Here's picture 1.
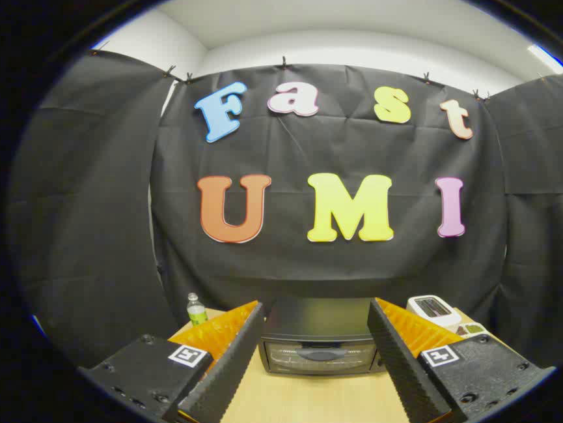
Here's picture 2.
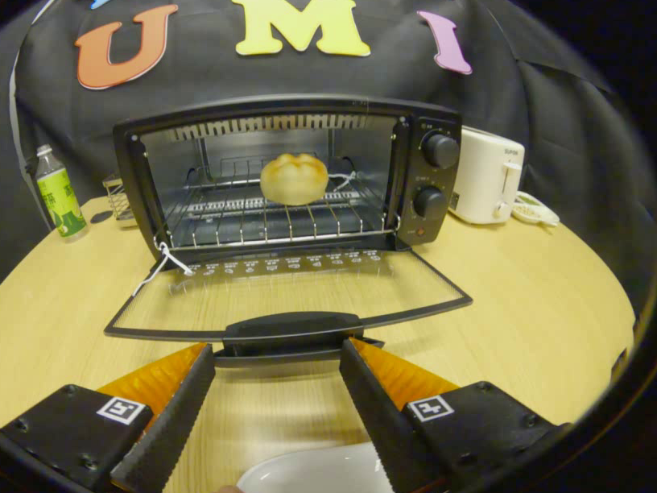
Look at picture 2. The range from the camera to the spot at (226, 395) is 145 mm.
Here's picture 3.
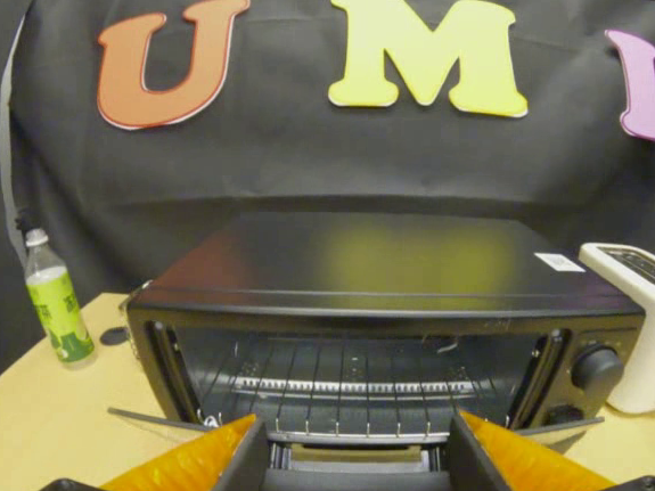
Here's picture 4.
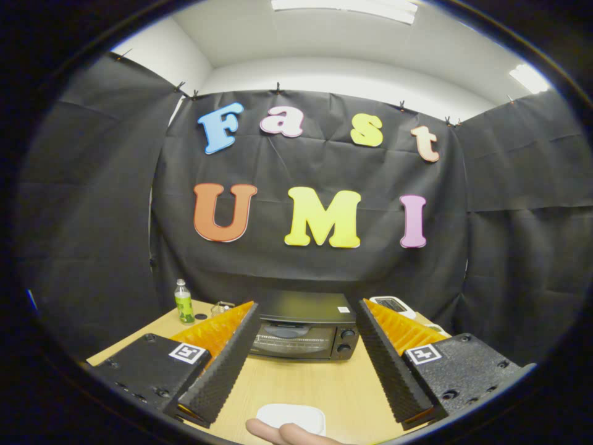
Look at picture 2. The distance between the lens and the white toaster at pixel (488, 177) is 321 mm.
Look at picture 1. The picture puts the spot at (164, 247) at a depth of 876 mm.
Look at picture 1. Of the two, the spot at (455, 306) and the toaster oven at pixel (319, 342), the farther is the spot at (455, 306).
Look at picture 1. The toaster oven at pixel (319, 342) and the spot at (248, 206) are 618 mm apart.
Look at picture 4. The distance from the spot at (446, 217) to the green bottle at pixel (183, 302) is 1333 mm.
